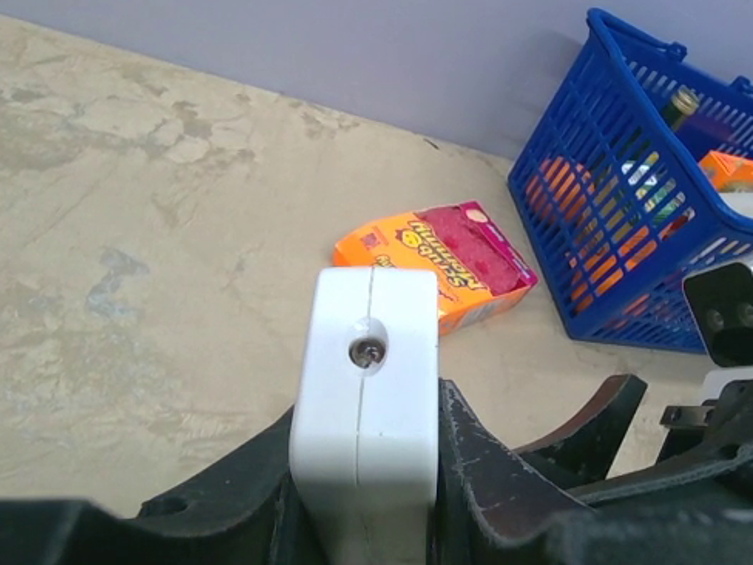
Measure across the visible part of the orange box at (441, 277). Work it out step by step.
Physical size ≈ 11.3 cm
Opposite edges: (392, 216), (475, 320)
Apparent size = sqrt((475 - 392)^2 + (320 - 216)^2) = 133 px
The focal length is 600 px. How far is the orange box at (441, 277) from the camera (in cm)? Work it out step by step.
Distance = focal length * physical size / apparent size = 600 * 11.3 / 133 = 51.0 cm
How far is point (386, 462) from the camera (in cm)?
7.9
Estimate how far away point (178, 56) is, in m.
0.556
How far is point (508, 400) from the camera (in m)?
0.509
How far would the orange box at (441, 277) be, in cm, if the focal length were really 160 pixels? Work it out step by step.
Distance = focal length * physical size / apparent size = 160 * 11.3 / 133 = 13.6 cm
